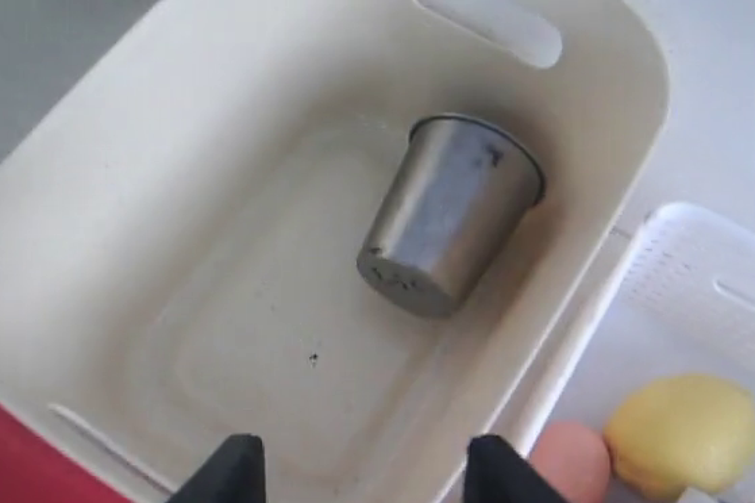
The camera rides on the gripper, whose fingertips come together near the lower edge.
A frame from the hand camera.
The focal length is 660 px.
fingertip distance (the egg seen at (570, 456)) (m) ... 0.201
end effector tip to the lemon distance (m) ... 0.214
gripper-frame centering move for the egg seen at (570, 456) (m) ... right: 0.092 and down: 0.095
